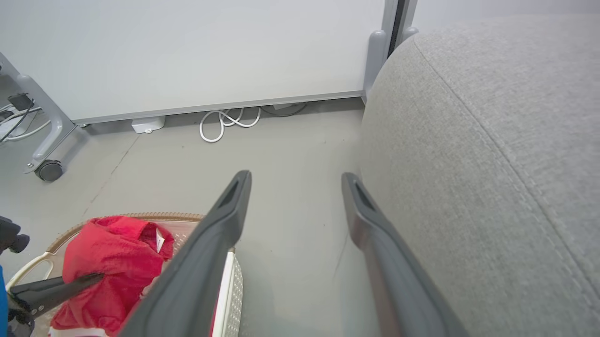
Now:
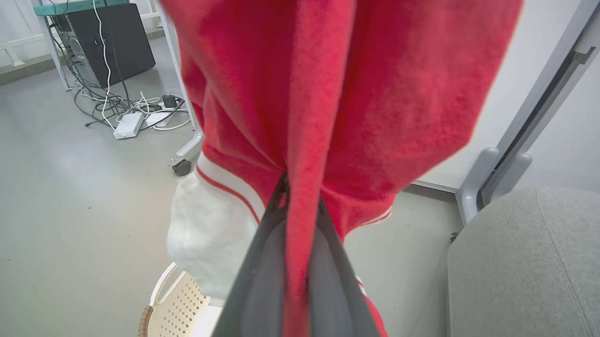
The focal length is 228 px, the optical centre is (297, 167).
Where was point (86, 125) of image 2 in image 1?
out of view
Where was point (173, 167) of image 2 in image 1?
[36, 173]
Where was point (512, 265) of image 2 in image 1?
[400, 117]
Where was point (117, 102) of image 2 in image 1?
out of view
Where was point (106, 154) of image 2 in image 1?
out of view
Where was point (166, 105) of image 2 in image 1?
[18, 107]
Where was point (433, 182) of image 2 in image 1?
[337, 90]
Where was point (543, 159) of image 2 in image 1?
[428, 28]
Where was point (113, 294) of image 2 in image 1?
out of view
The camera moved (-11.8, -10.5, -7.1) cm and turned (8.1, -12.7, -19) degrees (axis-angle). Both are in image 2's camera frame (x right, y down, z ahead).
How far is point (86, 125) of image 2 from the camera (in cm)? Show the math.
Same point in image 1: out of view, so can't triangulate
Depth ≈ 115.8 cm
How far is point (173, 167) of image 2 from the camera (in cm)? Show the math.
Same point in image 1: (36, 173)
Lens distortion: too large to triangulate
Depth ≈ 82.8 cm
